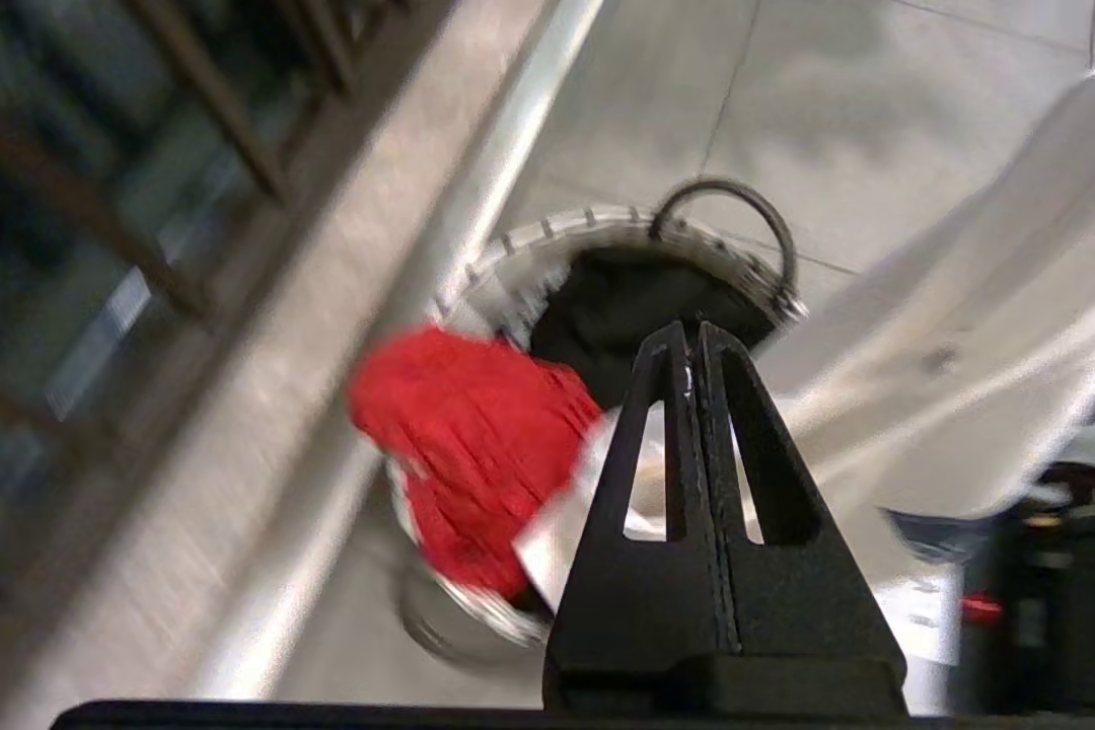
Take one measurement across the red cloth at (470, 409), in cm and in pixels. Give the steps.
Real size ≈ 16.3 cm
Endpoints: (419, 531), (500, 340)
Size in the image = √((500 − 419)² + (531 − 340)²) = 207 px
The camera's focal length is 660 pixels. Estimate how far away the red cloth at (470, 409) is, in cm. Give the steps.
Depth = focal length × real size ÷ size in the image = 660 × 16.3 ÷ 207 = 52.0 cm
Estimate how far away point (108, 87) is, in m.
0.445
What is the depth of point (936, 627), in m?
0.565
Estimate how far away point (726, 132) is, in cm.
103.8
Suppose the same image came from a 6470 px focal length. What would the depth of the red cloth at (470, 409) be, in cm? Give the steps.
Depth = focal length × real size ÷ size in the image = 6470 × 16.3 ÷ 207 = 509.5 cm
